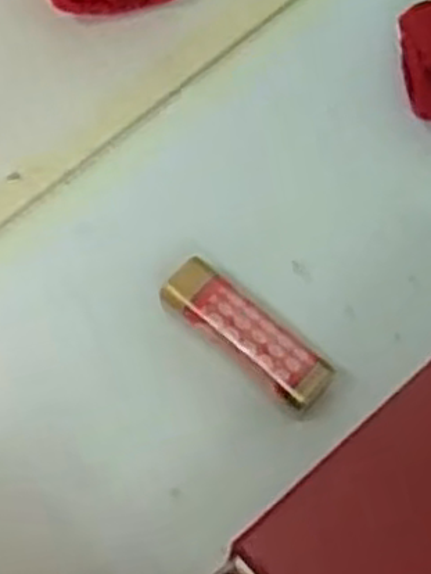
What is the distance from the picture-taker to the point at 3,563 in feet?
1.621

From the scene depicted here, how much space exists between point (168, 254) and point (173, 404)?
0.299 ft

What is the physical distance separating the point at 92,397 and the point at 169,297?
7.2 centimetres

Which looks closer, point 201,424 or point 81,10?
point 201,424

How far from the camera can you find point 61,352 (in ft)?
1.783

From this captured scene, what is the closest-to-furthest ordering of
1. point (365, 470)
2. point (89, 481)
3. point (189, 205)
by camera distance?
point (365, 470) < point (89, 481) < point (189, 205)

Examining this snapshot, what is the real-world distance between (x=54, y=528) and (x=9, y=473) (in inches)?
1.54

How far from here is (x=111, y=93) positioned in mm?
604

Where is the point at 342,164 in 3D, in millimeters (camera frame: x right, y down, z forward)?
(77, -74, 580)

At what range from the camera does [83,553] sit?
19.66 inches

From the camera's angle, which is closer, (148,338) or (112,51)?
(148,338)

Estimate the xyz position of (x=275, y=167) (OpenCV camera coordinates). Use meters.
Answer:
(0.036, -0.072, 0.581)

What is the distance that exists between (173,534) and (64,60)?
1.011ft

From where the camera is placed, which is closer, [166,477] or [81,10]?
[166,477]

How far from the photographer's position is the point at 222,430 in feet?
1.713

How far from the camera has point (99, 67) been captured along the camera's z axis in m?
0.614

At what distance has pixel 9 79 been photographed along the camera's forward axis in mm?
614

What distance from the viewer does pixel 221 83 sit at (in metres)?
0.606

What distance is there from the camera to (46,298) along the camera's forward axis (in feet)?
1.818

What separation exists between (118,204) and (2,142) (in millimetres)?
87

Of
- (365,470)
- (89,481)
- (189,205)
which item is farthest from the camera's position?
(189,205)

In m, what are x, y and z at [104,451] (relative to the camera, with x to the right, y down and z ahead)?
(-0.061, 0.090, 0.520)

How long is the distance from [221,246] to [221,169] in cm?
4.9
